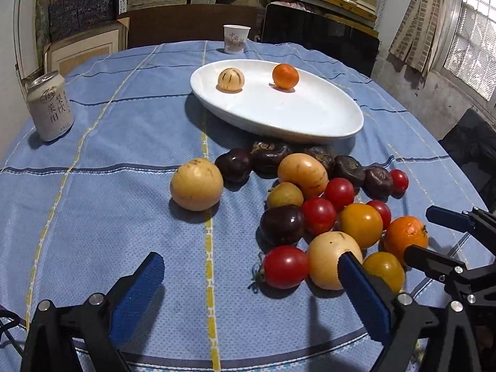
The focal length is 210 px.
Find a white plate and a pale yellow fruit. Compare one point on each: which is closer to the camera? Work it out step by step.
White plate: pixel (318, 112), depth ≈ 30.5 cm
Pale yellow fruit: pixel (196, 184), depth ≈ 14.7 cm
Compare the depths: 14.7 < 30.5
Closer to the camera: pale yellow fruit
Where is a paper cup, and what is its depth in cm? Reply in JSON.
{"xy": [235, 34], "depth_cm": 44.7}
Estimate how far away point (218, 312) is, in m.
0.120
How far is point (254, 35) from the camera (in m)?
1.134
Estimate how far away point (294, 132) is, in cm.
20.0
